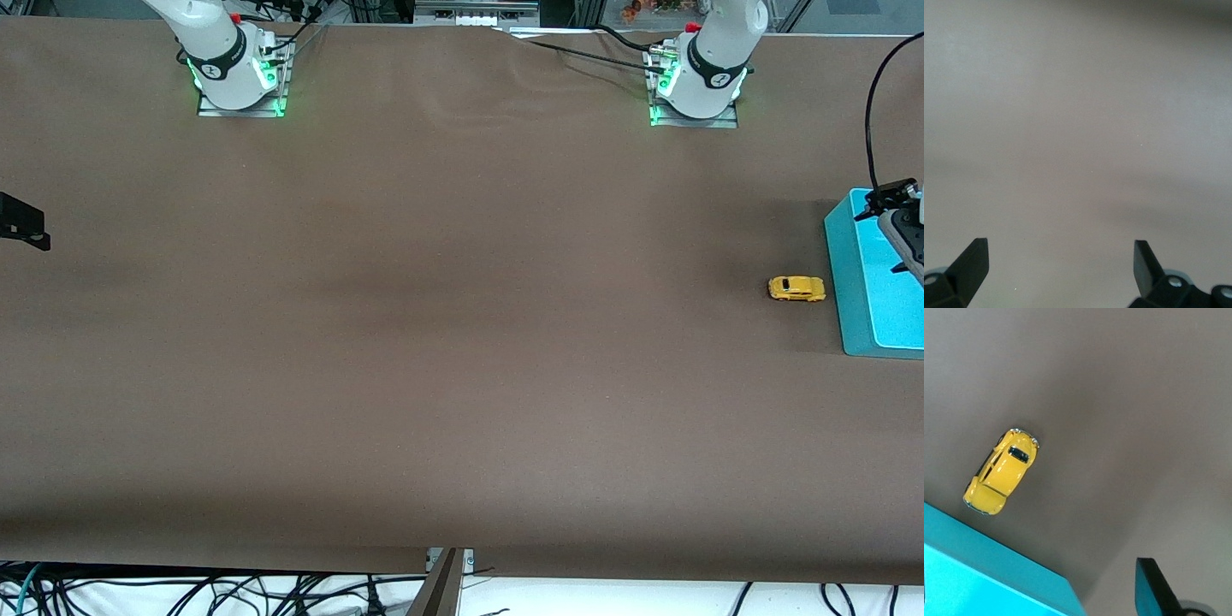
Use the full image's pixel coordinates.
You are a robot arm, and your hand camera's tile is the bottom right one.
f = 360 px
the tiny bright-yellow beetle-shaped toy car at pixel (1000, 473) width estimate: 4.4 centimeters
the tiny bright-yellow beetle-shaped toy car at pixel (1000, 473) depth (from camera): 37.8 centimeters
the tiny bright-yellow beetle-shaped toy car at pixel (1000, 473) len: 10.0 centimeters
